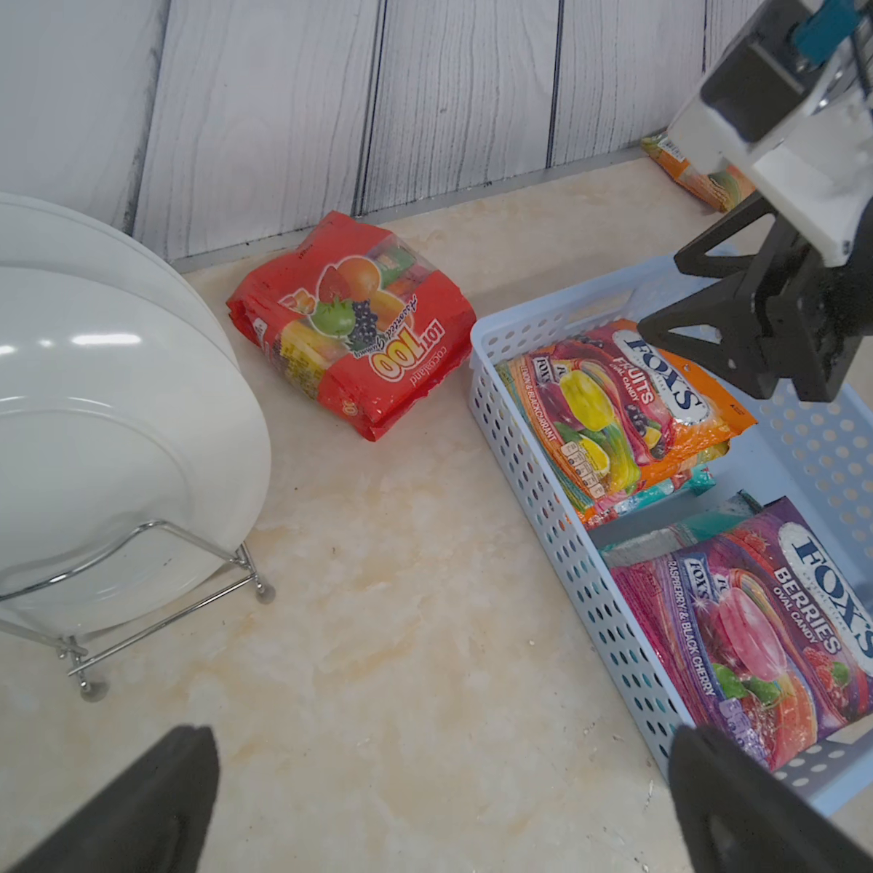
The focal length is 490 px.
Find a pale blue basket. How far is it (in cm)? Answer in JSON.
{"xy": [821, 456], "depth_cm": 39.1}
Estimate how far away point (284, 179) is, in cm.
44.2
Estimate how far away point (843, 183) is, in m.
0.197
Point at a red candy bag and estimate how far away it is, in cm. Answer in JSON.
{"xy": [356, 316], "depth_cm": 37.9}
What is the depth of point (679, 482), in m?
0.385
